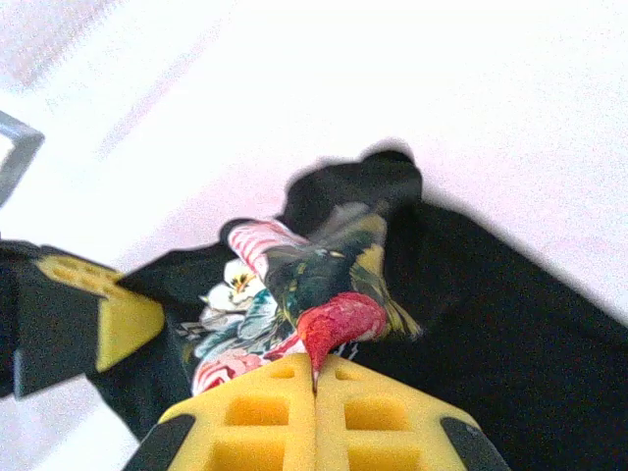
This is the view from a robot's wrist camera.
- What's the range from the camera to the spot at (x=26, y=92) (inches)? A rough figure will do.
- 21 inches
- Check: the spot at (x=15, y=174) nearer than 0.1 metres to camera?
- No
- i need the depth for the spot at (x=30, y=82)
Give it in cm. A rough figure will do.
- 54 centimetres
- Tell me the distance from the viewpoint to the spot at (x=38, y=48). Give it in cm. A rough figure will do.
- 52 centimetres
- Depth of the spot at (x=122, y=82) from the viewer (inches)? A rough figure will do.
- 16 inches
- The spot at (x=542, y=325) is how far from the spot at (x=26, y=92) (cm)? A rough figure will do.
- 67 centimetres
